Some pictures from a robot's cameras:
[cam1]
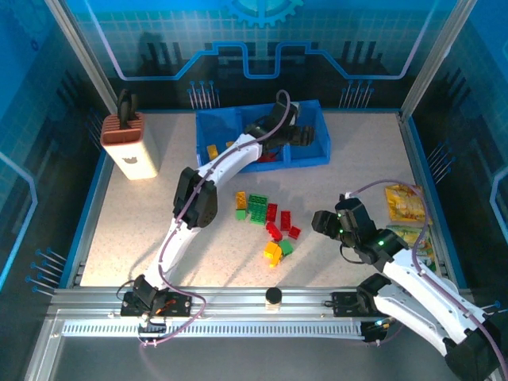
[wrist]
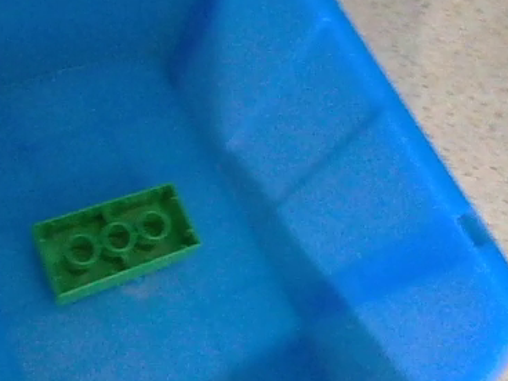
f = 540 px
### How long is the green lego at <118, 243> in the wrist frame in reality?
Around 6.5 centimeters

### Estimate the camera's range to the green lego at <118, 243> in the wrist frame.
Around 23.3 centimeters

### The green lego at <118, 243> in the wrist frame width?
Around 3.4 centimeters

